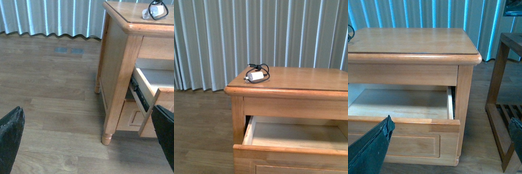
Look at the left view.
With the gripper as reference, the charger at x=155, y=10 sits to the right.
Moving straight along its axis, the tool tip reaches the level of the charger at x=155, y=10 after 34cm.
